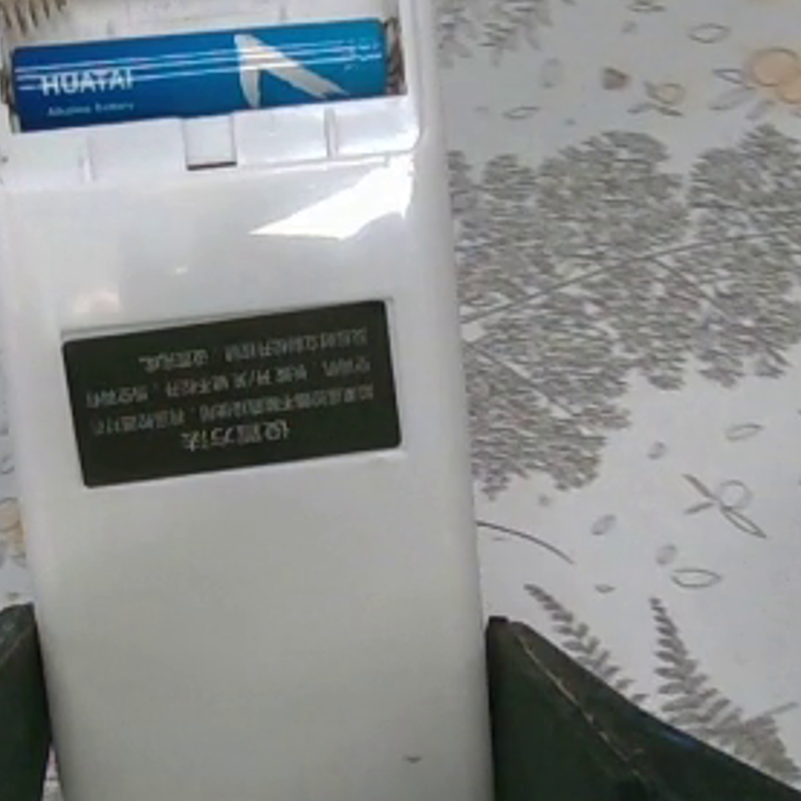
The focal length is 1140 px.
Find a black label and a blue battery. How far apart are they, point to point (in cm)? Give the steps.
Black label: at (267, 388), depth ≈ 12.7 cm
Blue battery: at (333, 62), depth ≈ 12.6 cm
Difference across the image ≈ 3.7 cm
Depth difference = 12.7 - 12.6 = 0.1 cm
Total distance = √(difference across the image² + depth difference²) = √(3.7² + 0.1²) = 3.7 cm
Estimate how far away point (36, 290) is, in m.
0.125
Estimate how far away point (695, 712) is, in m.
0.253
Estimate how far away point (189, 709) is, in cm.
13.4
